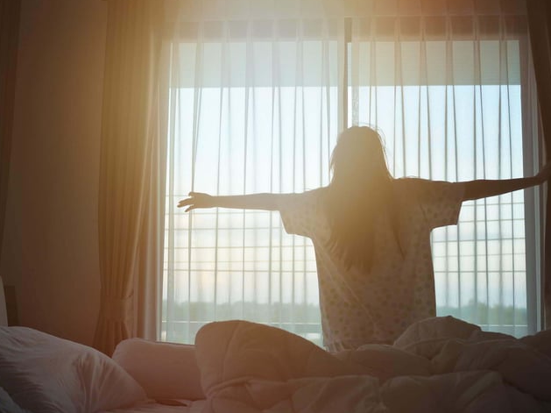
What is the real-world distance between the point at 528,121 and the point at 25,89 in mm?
2967

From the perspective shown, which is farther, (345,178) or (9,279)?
(9,279)

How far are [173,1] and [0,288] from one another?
6.15 feet

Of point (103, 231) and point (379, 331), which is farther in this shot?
point (103, 231)

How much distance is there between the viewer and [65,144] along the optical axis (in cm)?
353

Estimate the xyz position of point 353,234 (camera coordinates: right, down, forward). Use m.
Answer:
(0.28, 0.10, 2.08)

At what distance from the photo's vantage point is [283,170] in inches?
132

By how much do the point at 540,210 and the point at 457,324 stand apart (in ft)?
7.51

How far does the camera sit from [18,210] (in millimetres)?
3514

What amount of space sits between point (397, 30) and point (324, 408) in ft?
9.17

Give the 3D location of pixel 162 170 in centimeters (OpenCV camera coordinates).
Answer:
(-66, -21, 345)

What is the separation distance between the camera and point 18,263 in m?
3.49

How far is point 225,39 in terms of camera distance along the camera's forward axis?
11.3 feet

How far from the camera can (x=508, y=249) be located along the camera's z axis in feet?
10.8

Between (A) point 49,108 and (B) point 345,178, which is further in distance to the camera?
(A) point 49,108

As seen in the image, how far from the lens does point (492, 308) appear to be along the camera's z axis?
325 cm

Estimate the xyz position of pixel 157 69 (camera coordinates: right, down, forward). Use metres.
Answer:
(-0.69, -0.80, 3.44)

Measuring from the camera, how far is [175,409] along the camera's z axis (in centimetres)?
174

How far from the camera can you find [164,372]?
190 cm

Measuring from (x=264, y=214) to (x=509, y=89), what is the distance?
5.18 feet

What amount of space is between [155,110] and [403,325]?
1996 millimetres
